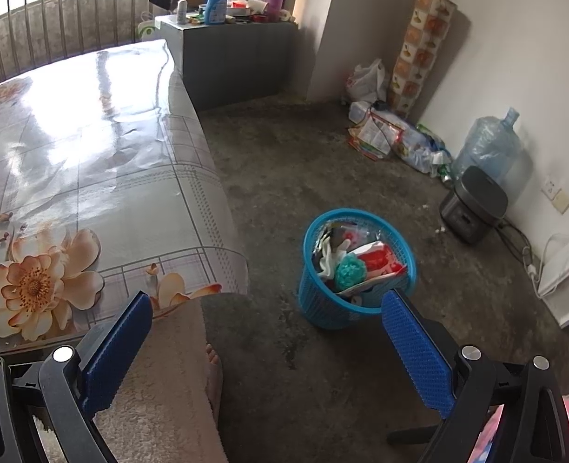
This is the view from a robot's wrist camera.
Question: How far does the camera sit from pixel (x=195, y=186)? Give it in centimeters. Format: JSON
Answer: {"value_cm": 25.5}

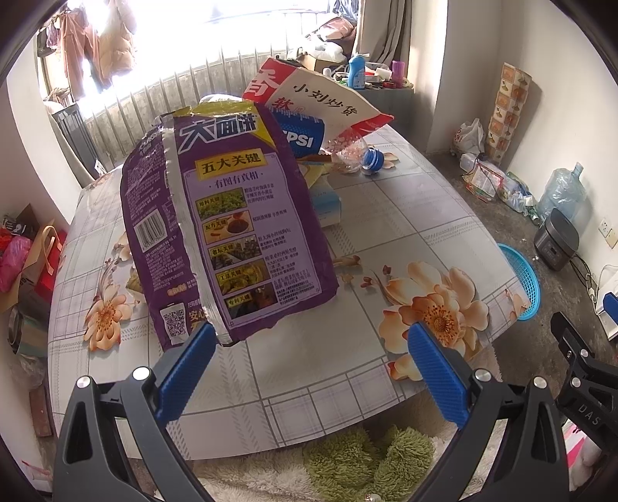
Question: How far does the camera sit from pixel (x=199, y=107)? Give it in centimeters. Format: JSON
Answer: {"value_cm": 17.2}

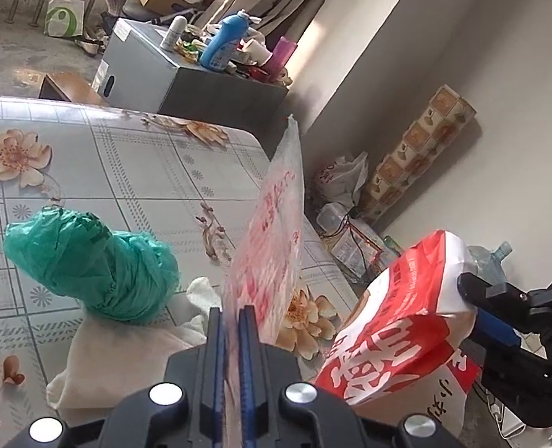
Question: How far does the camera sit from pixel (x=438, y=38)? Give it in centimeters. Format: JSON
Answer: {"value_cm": 147.5}

